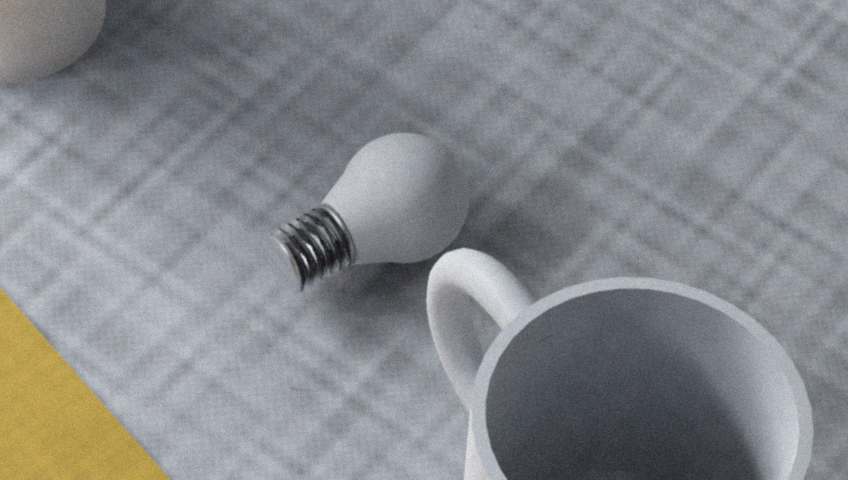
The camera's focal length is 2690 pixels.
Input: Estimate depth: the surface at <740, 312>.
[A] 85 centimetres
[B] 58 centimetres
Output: B
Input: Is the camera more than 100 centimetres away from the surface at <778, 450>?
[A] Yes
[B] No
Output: B
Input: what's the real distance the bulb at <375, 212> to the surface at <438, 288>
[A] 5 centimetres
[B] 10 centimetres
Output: A
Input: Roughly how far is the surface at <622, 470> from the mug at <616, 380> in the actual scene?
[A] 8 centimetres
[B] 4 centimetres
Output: B
